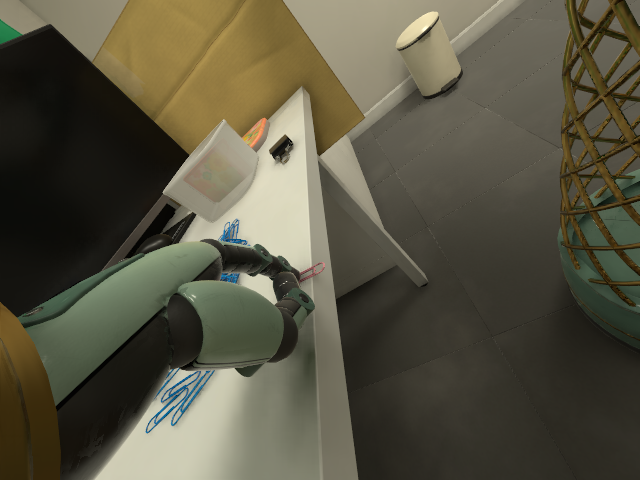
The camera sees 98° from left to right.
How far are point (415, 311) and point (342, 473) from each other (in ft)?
3.029

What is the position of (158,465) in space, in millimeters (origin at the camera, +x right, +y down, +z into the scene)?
(-99, 139, 171)

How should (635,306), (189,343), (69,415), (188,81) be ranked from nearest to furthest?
1. (69,415)
2. (189,343)
3. (635,306)
4. (188,81)

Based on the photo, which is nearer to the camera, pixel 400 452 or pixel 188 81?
pixel 188 81

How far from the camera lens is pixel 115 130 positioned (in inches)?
21.28

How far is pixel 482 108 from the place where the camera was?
53.24 inches

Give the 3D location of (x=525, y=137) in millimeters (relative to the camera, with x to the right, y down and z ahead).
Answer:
(799, -399, 1082)

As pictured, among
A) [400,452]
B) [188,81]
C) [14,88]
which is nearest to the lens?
[14,88]

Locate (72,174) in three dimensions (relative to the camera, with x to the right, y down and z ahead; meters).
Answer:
(-0.420, -0.111, 0.472)

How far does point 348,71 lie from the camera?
6.110ft

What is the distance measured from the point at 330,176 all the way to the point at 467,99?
1.237 meters

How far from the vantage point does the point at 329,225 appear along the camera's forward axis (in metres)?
0.988

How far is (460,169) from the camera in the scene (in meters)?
1.213

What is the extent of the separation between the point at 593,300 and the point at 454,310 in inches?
14.31

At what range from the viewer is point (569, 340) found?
2.153ft

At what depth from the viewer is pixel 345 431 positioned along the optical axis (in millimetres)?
126

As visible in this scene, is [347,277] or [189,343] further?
[347,277]

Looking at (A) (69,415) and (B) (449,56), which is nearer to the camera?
(A) (69,415)

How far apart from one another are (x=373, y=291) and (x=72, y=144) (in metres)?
0.998

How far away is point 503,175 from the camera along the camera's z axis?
3.436 ft

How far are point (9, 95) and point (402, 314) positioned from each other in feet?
3.516

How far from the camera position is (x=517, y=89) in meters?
1.267

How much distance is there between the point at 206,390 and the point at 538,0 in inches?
94.62
